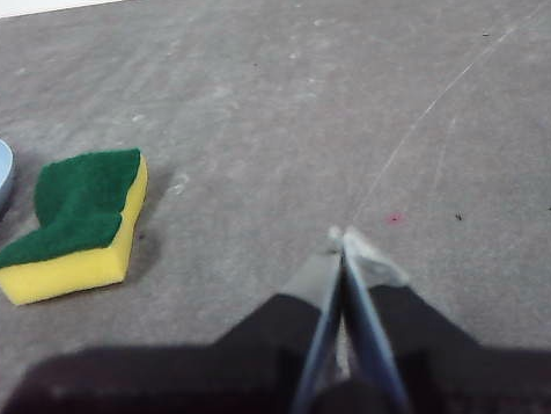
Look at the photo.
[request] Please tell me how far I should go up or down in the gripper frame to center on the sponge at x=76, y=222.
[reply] down by 74 millimetres
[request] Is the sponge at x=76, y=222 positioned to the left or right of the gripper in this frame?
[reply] left
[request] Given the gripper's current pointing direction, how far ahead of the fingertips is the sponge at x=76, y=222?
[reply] 142 millimetres
